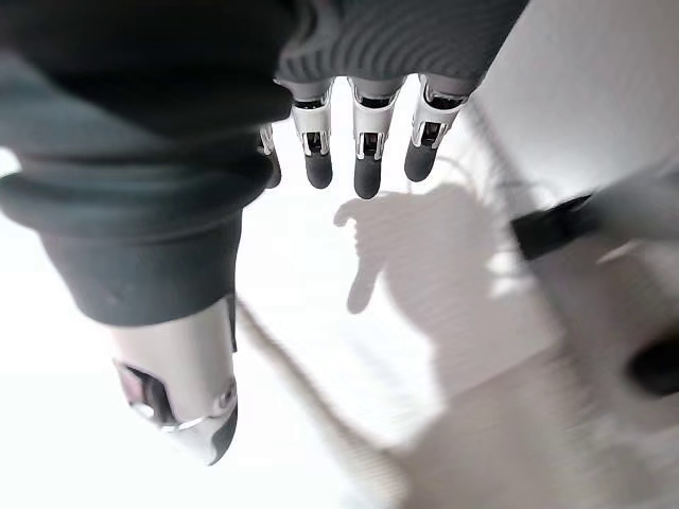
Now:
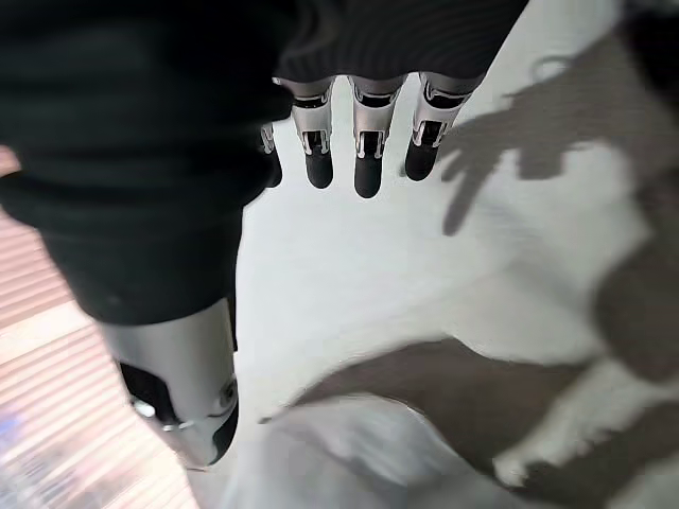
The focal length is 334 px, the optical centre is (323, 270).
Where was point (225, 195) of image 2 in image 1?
on the gripper
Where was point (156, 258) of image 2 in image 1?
on the gripper
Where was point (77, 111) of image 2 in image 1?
on the gripper
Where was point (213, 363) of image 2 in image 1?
on the gripper
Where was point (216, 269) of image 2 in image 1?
on the gripper
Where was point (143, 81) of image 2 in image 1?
on the gripper
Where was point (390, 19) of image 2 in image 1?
on the gripper
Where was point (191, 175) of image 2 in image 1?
on the gripper
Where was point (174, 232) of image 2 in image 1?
on the gripper
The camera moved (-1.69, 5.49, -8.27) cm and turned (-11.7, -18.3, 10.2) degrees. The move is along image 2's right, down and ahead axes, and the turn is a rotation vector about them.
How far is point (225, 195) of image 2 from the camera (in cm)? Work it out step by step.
Same point in image 1: it moves with the camera, so can't triangulate
Estimated depth ≈ 5.8 cm
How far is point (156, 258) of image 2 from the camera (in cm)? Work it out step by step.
Same point in image 1: it moves with the camera, so can't triangulate
Estimated depth ≈ 5.9 cm
